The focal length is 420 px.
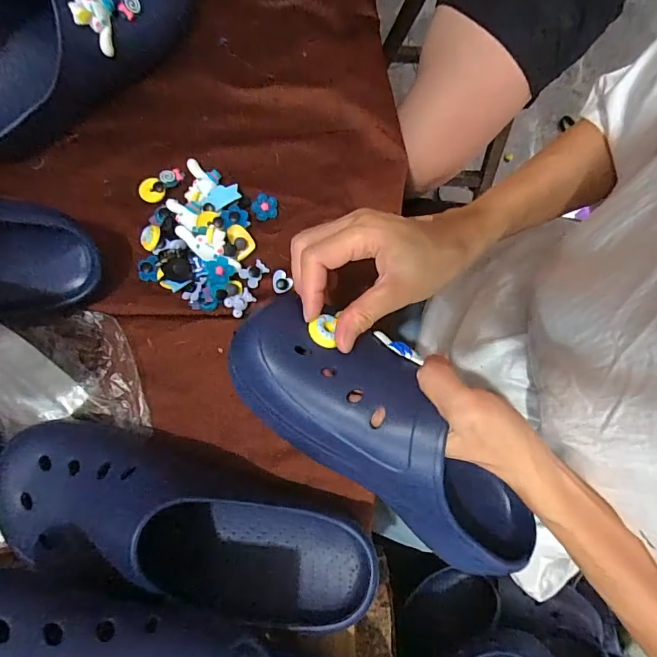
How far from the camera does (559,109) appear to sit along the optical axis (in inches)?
50.51

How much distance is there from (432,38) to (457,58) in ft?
0.17

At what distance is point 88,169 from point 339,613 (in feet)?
1.52

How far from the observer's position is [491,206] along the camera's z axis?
12.10 inches

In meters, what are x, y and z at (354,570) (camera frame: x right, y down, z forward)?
(0.020, 0.187, 0.325)

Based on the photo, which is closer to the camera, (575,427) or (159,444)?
(575,427)

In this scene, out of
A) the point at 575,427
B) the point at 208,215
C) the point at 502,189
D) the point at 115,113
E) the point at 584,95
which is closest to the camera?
the point at 575,427

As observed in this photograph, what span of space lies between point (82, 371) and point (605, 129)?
483 millimetres

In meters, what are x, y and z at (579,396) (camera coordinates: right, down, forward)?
(0.158, 0.043, 0.264)

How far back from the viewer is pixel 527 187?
0.32 meters

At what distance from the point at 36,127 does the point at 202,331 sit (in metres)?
0.28

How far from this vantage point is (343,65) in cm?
44.1

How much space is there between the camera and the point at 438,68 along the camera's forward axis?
0.52 metres

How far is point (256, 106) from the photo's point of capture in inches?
17.06

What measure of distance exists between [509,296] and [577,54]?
0.43m

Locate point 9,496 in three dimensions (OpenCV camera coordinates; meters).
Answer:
(-0.232, 0.122, 0.305)

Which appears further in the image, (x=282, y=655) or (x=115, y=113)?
(x=115, y=113)

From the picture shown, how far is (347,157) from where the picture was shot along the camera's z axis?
42.5cm

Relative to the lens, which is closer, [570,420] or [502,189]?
[570,420]

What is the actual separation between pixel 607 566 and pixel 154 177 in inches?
18.69

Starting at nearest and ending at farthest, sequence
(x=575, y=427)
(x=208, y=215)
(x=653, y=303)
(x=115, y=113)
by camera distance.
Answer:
(x=653, y=303) < (x=575, y=427) < (x=208, y=215) < (x=115, y=113)

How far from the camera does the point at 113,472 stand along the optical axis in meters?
0.29

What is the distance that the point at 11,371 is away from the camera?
355 mm
